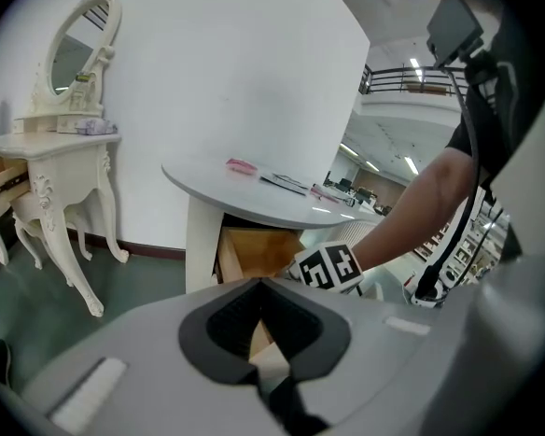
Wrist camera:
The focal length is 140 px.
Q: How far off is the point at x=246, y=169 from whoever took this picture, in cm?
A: 37.8 cm
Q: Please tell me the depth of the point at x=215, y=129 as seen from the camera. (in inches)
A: 22.4 in
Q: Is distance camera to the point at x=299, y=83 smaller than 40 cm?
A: no
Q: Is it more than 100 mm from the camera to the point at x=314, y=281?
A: yes
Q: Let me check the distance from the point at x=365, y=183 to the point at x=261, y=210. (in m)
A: 7.752 m
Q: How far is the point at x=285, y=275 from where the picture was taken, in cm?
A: 26.6 cm
